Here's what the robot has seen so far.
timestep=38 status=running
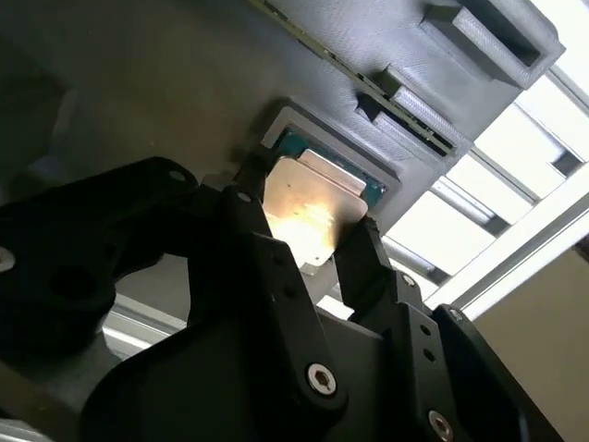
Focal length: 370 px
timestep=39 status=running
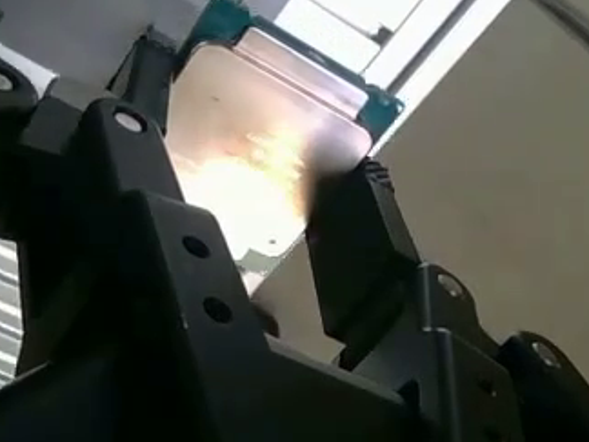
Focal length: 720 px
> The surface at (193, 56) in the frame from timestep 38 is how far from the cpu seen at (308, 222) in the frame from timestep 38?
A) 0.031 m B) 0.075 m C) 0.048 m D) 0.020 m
B
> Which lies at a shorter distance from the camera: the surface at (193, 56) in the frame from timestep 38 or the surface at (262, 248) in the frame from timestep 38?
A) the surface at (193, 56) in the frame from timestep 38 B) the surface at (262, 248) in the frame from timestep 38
B
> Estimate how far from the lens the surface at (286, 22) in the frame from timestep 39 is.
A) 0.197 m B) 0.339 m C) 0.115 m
B
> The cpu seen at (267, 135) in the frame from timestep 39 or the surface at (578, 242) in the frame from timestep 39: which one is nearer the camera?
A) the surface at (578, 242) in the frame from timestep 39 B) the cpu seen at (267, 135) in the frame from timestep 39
B
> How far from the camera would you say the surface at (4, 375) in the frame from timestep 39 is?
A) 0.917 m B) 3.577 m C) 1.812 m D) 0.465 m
D
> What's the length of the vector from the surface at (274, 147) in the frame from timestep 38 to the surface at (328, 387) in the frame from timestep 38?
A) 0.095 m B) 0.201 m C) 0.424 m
A
